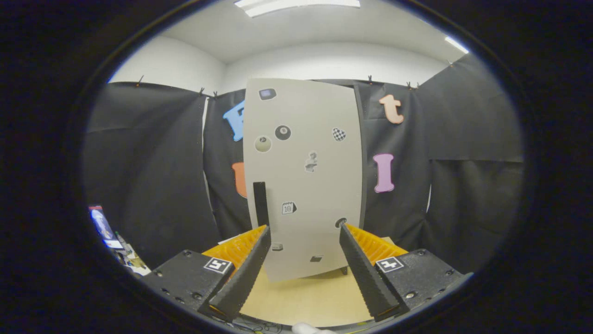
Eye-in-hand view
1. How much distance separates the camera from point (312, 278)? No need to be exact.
568 millimeters from the camera.
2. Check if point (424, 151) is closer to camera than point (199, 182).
yes
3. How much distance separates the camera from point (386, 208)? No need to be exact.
I'd estimate 934 millimeters.
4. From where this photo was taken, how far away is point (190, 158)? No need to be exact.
Somewhere near 964 millimeters.
